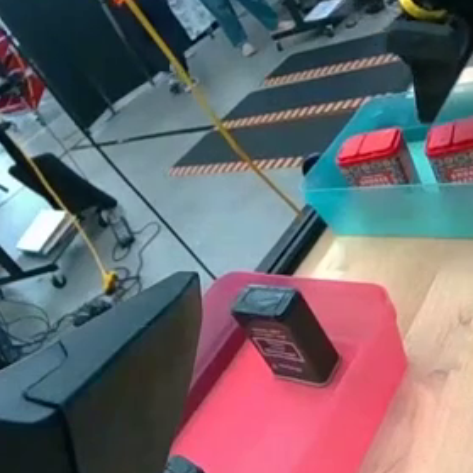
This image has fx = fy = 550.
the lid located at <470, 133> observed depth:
0.487 m
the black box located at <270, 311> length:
0.095 m
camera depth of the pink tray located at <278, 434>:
0.417 m
